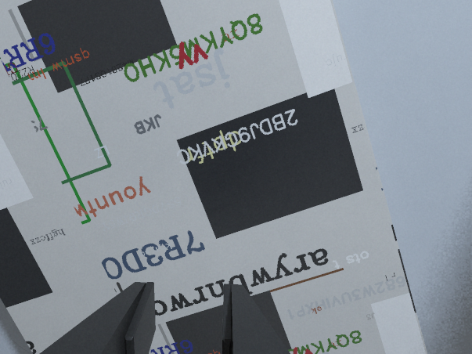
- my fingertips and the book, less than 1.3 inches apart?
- No
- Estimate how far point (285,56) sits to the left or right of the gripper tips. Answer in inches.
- Right by 1.2 inches
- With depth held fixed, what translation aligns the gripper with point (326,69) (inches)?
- Right by 1.8 inches, up by 2.6 inches
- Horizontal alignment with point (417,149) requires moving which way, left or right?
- Right
